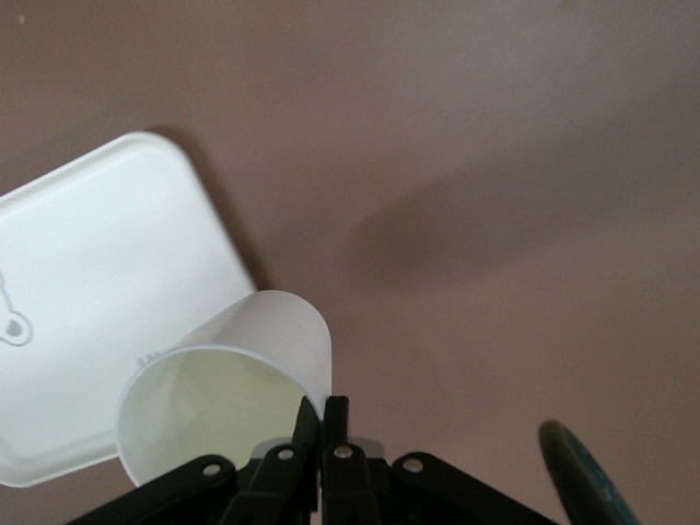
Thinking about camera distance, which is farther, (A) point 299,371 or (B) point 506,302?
(B) point 506,302

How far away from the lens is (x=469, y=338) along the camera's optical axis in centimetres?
31.2

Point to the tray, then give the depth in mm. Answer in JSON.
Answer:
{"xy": [98, 273], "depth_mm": 314}

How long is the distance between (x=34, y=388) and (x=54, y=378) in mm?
23

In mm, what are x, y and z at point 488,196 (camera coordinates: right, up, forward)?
(90, 45, 280)

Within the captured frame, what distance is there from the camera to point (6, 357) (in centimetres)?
34.5

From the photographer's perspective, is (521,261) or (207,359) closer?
(207,359)

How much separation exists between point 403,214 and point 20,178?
0.899 ft

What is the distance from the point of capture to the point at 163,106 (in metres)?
0.278

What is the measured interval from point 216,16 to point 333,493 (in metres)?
0.275

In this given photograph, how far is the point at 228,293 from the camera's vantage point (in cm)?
31.1

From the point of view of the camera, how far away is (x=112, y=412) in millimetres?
353

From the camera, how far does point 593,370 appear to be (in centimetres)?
31.2

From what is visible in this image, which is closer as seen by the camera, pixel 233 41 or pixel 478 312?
pixel 233 41

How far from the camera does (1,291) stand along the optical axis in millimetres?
327

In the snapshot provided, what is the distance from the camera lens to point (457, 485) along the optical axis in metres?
0.100

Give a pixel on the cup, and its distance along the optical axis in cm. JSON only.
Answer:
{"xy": [236, 377], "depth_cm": 21.5}

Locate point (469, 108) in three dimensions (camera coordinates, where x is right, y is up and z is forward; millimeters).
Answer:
(73, 97, 264)

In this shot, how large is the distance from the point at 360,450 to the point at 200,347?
6.2 centimetres
